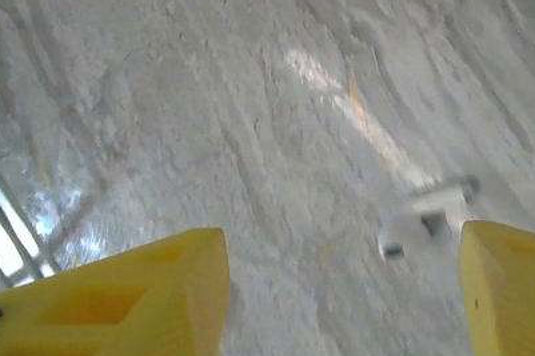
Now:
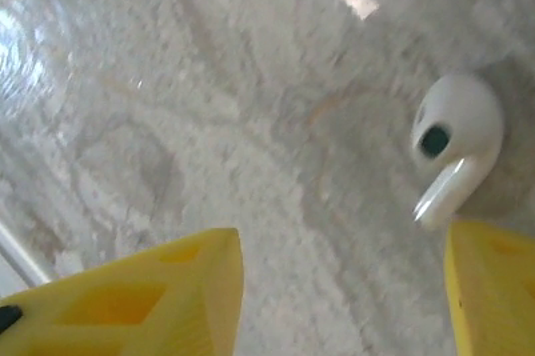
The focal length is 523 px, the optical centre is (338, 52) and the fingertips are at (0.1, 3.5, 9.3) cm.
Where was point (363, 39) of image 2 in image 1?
[343, 207]
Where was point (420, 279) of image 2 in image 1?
out of view
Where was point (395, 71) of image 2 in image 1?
[361, 224]
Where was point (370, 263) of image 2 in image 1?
[360, 354]
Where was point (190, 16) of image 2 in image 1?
[251, 198]
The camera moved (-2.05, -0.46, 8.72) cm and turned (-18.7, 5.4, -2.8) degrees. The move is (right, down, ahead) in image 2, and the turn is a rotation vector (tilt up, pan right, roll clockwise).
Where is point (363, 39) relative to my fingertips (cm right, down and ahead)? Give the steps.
Same point in image 1: (343, 207)
Lens distortion: small
Without the rotation = (343, 207) rotated by (18.7, -5.4, 2.8) degrees = (291, 31)
Disparity in x = 291 - 363 = -72 px
Pixels from centre = 291 - 338 = -47 px
Depth = (focal length * move right - pixels from centre * move ahead) / disparity = (523 * (-2.05) - (-47) * 8.72) / (-72) = (-1072.15 - (-409.84)) / (-72) = -662.31 / (-72) = 9.2 cm
Right of the camera = (x - centre x) * depth / focal length = (363 - 338) * 9.2 / 523 = 0.4 cm
Down from the camera = (y - centre y) * depth / focal length = (39 - 52) * 9.2 / 523 = -0.2 cm
From the fingertips = (right, down, depth) - fingertips = (0.4, -0.2, 9.2) - (0.1, 3.5, 9.3) = (0.3, -3.7, -0.1) cm
Between the fingers? no
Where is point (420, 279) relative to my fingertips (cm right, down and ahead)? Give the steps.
Same point in image 1: out of view, so can't triangulate
Depth by eye ≈ 10.7 cm
Right of the camera = (x - centre x) * depth / focal length = (420 - 338) * 10.7 / 523 = 1.7 cm
Down from the camera = (y - centre y) * depth / focal length = (279 - 52) * 10.7 / 523 = 4.6 cm
From the fingertips = (right, down, depth) - fingertips = (1.7, 4.6, 10.7) - (0.1, 3.5, 9.3) = (1.6, 1.1, 1.4) cm
Between the fingers? maybe
